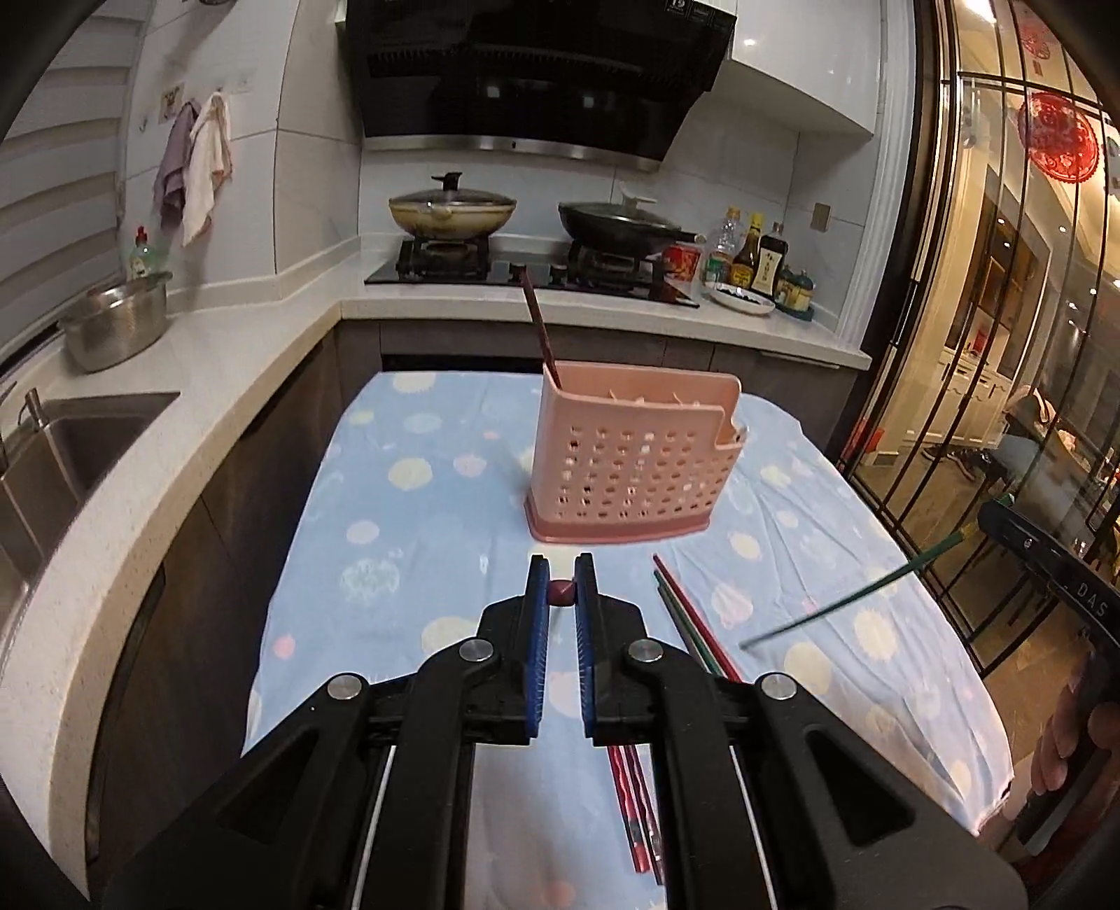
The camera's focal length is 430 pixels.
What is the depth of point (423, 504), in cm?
39.0
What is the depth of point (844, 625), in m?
0.327
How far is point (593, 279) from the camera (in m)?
0.992
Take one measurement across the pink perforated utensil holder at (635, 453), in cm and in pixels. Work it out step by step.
Actual size ≈ 15.9 cm
Opposite edges: (630, 541), (643, 367)
Size in the image = √((643 − 630)² + (541 − 367)²) = 174 px
